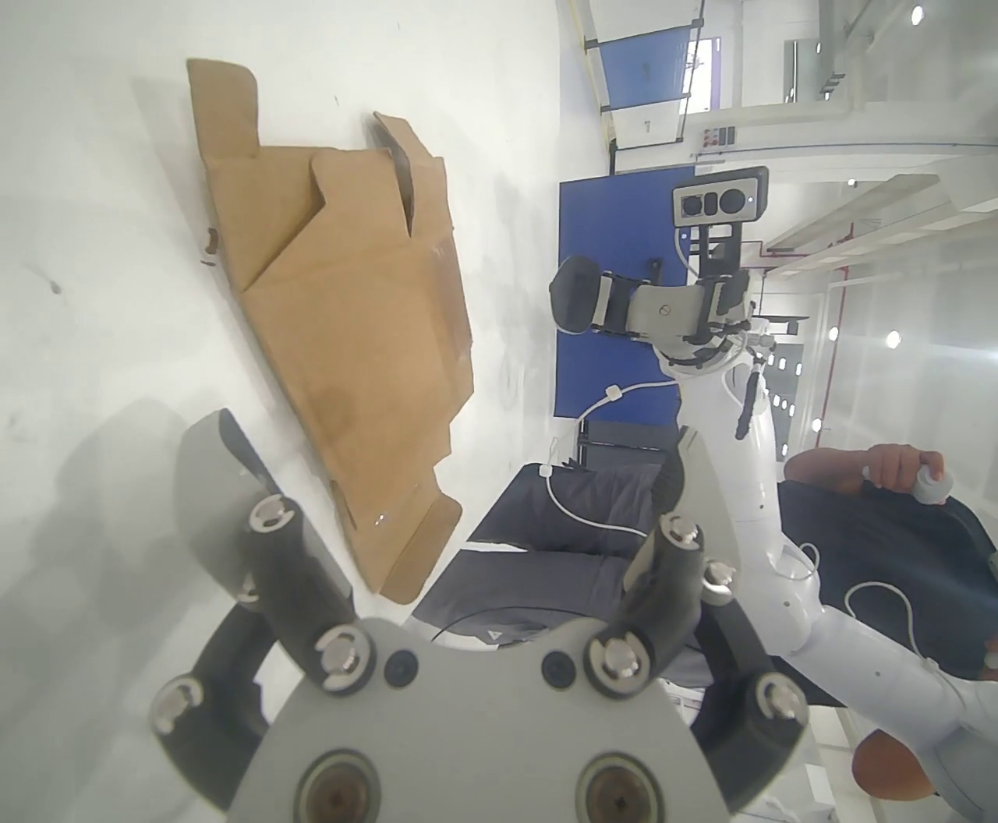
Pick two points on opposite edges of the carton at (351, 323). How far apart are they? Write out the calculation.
True size ≈ 21.6 cm
Edges: (319, 148), (404, 603)
Apparent size = √((404 − 319)² + (603 − 148)²) = 463 px
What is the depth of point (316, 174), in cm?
13.1
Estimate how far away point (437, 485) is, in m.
0.250
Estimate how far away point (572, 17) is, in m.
2.932
